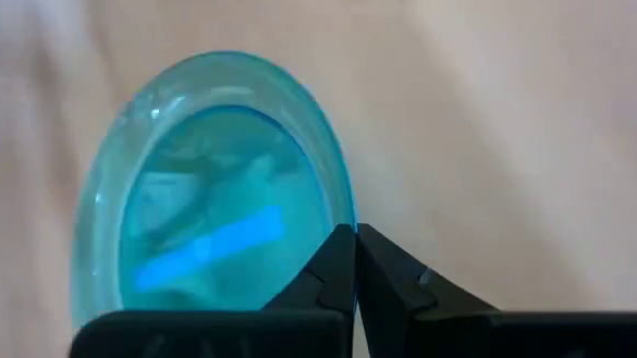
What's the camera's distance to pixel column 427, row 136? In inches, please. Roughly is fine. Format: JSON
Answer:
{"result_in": 7}
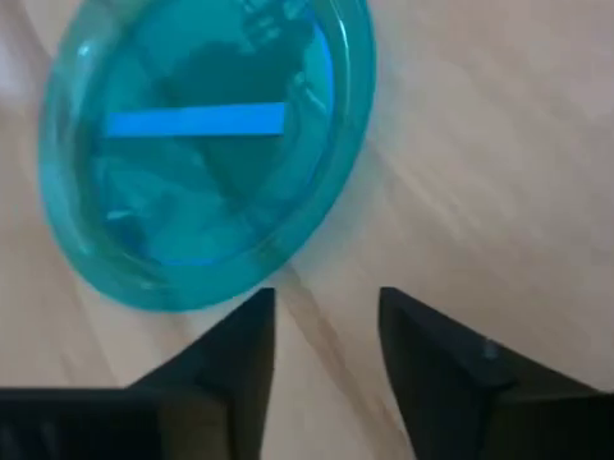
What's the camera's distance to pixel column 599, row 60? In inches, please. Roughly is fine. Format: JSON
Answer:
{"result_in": 4}
